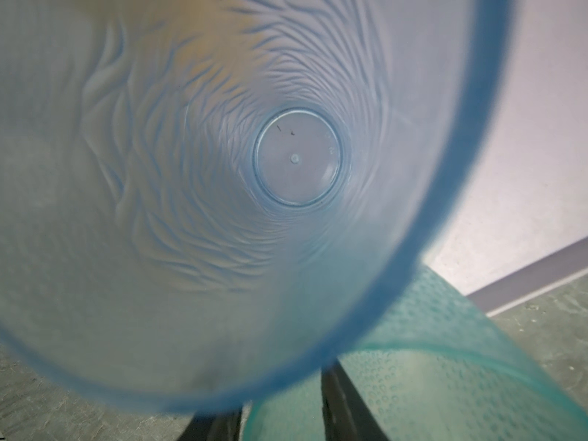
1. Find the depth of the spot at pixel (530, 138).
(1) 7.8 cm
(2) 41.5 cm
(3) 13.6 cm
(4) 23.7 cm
3
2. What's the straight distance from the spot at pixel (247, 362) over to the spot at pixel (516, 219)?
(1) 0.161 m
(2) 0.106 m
1
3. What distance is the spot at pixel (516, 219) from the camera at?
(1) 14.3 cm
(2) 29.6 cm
1
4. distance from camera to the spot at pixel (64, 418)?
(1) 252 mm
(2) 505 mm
1
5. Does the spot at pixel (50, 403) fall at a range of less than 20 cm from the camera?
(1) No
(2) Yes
1
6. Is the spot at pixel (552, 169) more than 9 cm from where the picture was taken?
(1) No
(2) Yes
2
